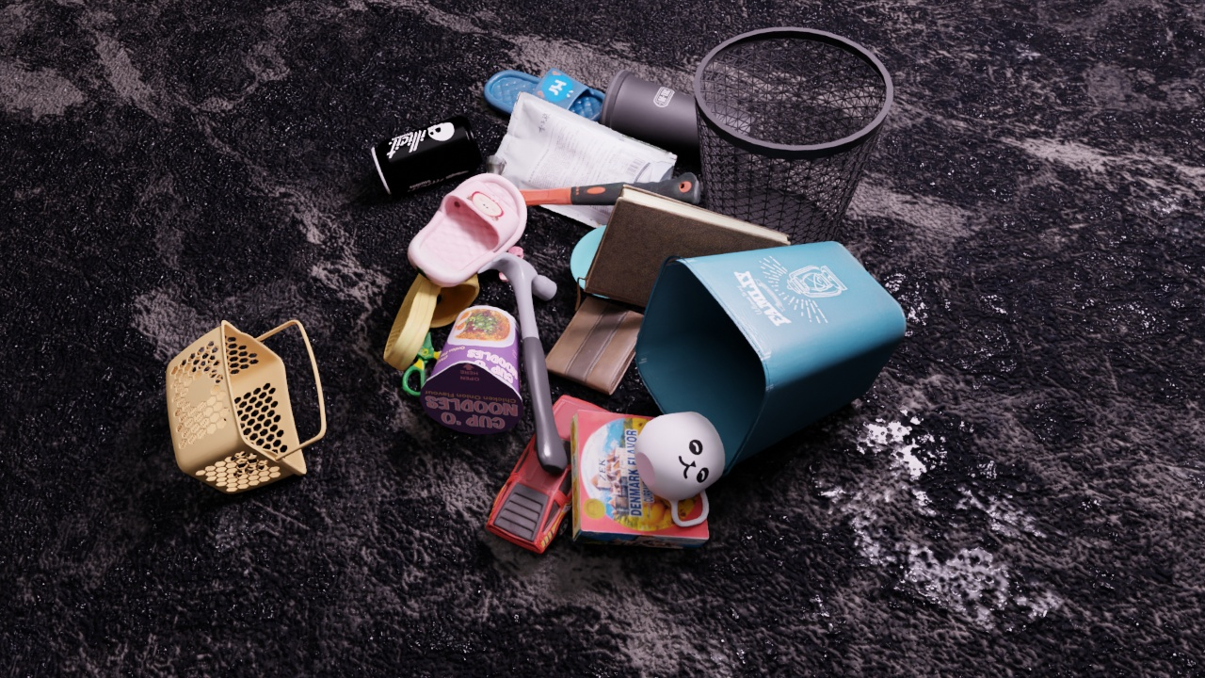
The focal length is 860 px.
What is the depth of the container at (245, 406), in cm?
104.7
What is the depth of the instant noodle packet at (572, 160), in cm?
122.7
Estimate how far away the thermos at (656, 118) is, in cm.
123.5
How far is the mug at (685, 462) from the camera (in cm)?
90.5
